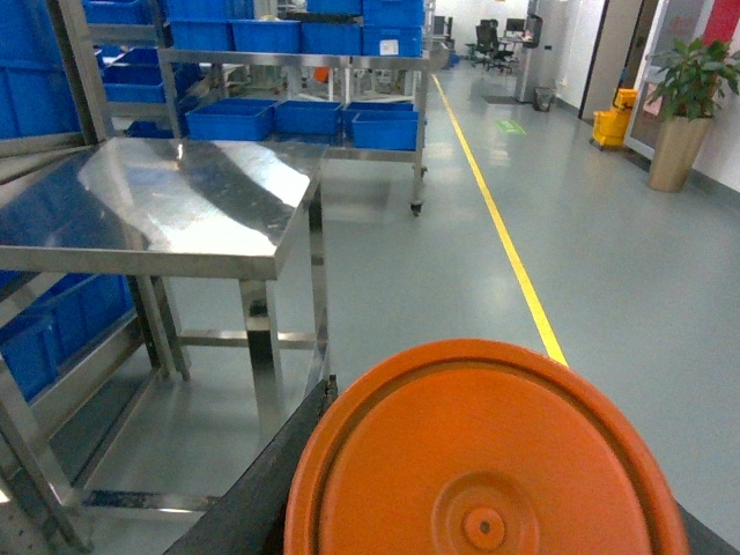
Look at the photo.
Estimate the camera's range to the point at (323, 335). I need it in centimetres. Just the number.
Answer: 141.5
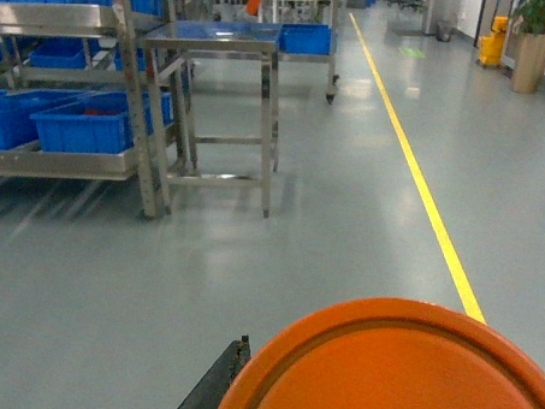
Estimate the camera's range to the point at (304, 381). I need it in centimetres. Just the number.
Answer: 6.6
